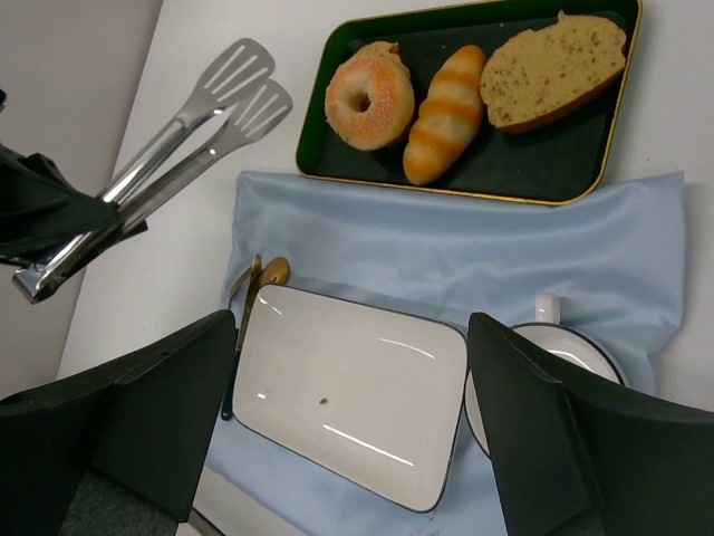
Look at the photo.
Left/right direction to push the striped golden roll to the dark green tray seen at (555, 170): right.
Considering only the image's vertical axis, the way the white rectangular plate seen at (351, 391) lies from the brown bread slice is down.
Looking at the image, the striped golden roll is positioned relative to the white rectangular plate seen at (351, 391) in this vertical direction: up.
Which way the round orange-tan bagel moves to reach the dark green tray seen at (555, 170), left or right in the image: right.
Horizontal move in the image needed to bring the dark green tray seen at (555, 170) to the white rectangular plate seen at (351, 391): left.
